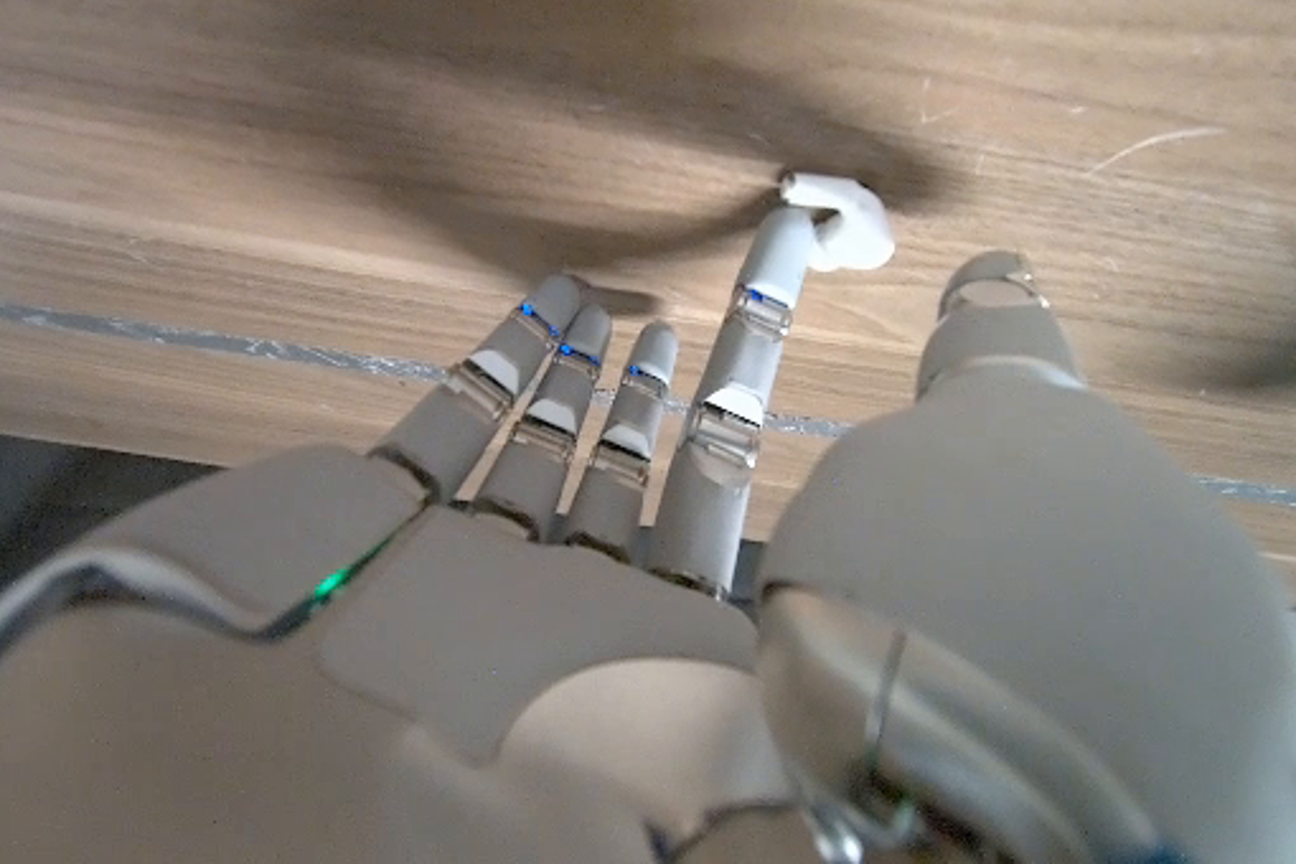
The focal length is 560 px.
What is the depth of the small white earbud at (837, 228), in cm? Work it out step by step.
True size ≈ 2.4 cm
Edges: (837, 179), (837, 270)
Apparent size = 270 - 179 = 91 px
Depth = focal length · true size / apparent size = 560 · 2.4 / 91 = 14.8 cm
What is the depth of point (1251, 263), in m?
0.152
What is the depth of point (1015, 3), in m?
0.102
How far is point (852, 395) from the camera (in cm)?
24.1
